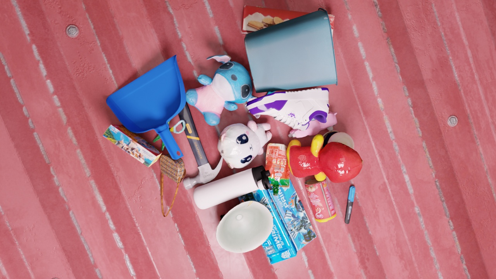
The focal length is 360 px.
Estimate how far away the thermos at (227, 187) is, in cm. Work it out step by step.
Opposite edges: (193, 199), (269, 175)
Real size across the line of sight ≈ 22.8 cm
Size in pixels = √((269 − 193)² + (199 − 175)²) = 80 px
Distance from the camera = focal length × real size / size in pixels = 360 × 22.8 / 80 = 102.6 cm
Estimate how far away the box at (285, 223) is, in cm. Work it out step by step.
Opposite edges: (259, 190), (293, 257)
Real size across the line of sight ≈ 22.9 cm
Size in pixels = √((293 − 259)² + (257 − 190)²) = 75 px
Distance from the camera = focal length × real size / size in pixels = 360 × 22.9 / 75 = 109.9 cm
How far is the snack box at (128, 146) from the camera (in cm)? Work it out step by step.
Opposite edges: (107, 127), (156, 161)
Real size across the line of sight ≈ 16.5 cm
Size in pixels = √((156 − 107)² + (161 − 127)²) = 60 px
Distance from the camera = focal length × real size / size in pixels = 360 × 16.5 / 60 = 99.0 cm
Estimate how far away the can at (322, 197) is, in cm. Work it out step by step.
Opposite edges: (314, 179), (327, 221)
Real size across the line of sight ≈ 13.5 cm
Size in pixels = √((327 − 314)² + (221 − 179)²) = 44 px
Distance from the camera = focal length × real size / size in pixels = 360 × 13.5 / 44 = 110.5 cm
